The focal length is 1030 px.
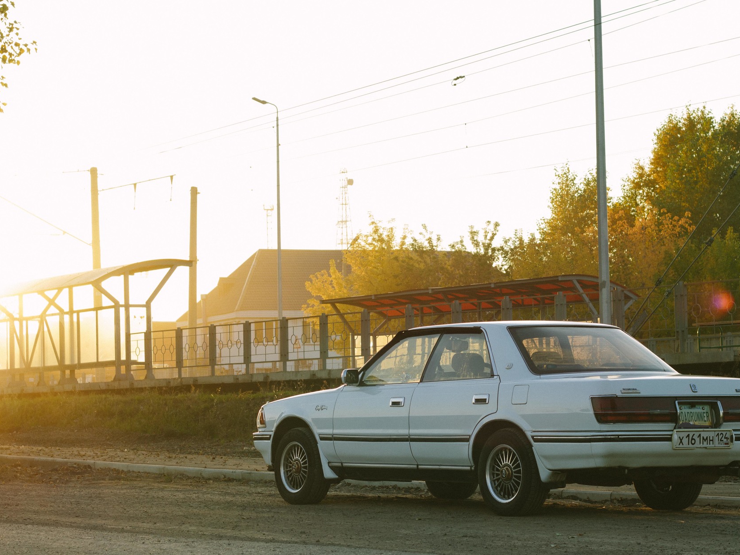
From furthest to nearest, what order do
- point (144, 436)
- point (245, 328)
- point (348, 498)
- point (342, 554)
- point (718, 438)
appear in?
point (245, 328), point (144, 436), point (348, 498), point (718, 438), point (342, 554)

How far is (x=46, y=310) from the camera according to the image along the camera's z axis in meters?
31.2

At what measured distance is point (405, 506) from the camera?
9456 millimetres

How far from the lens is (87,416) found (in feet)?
84.1

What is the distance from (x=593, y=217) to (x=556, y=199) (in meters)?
3.41

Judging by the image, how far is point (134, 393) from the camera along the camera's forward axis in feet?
91.6

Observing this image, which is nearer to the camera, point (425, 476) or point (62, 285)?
point (425, 476)

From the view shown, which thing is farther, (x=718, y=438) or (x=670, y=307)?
(x=670, y=307)

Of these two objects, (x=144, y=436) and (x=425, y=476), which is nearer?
(x=425, y=476)

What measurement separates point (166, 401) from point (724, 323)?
12717 mm

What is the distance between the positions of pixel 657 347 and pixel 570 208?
40.9 m

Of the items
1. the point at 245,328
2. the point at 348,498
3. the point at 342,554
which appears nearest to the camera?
the point at 342,554

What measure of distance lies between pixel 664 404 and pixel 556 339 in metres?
1.23

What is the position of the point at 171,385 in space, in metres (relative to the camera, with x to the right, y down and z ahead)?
(-5.26, 2.87, 27.45)

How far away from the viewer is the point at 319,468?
9597 millimetres

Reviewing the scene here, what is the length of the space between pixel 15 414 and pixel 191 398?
21.5 feet

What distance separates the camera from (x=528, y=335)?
8.41 meters

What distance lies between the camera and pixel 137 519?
8555mm

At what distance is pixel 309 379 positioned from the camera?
23.6 meters

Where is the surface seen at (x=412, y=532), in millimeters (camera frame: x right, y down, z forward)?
(303, 1824, 7351)

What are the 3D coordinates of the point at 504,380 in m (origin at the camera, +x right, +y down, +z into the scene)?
(1.06, 0.81, 8.08)

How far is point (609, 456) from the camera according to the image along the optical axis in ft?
24.0

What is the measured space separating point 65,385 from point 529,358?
81.6 feet
